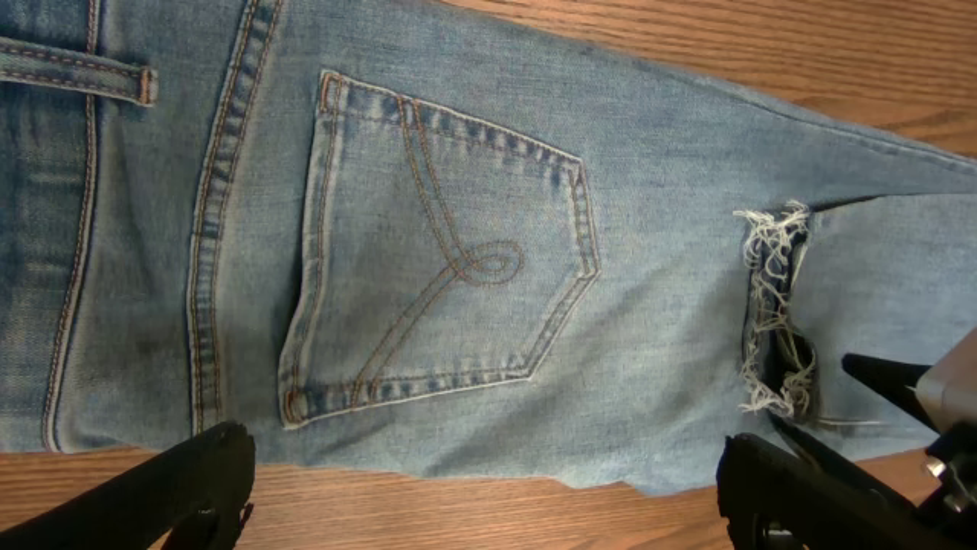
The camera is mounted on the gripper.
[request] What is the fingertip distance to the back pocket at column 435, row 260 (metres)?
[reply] 0.141 m
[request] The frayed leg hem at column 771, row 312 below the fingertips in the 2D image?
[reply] no
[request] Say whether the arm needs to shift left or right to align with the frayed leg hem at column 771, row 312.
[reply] right
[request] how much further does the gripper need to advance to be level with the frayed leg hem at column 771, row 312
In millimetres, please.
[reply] 184 mm
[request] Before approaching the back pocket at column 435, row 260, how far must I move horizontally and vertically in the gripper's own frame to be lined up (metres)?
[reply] left by 0.024 m / down by 0.022 m
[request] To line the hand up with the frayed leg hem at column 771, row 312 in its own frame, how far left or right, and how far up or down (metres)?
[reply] right by 0.168 m / down by 0.076 m
